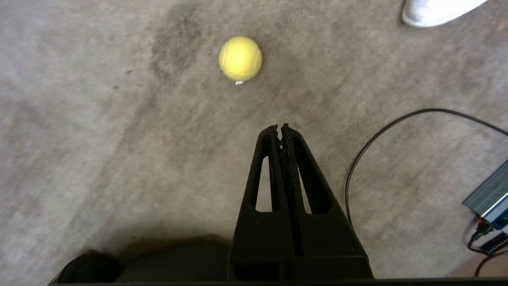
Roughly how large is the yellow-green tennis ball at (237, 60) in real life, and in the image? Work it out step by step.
Real size ≈ 6.4 cm
Edge pixels: (222, 70), (259, 47)
Size in the image = √((259 - 222)² + (70 - 47)²) = 44 px
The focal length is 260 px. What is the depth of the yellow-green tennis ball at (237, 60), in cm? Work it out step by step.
Distance from the camera = focal length × real size / size in the image = 260 × 6.4 / 44 = 37.8 cm
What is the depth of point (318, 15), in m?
0.408
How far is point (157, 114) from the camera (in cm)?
44.8
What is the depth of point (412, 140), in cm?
48.8
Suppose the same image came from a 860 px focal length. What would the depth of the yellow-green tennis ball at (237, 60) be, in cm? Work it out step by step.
Distance from the camera = focal length × real size / size in the image = 860 × 6.4 / 44 = 125.1 cm
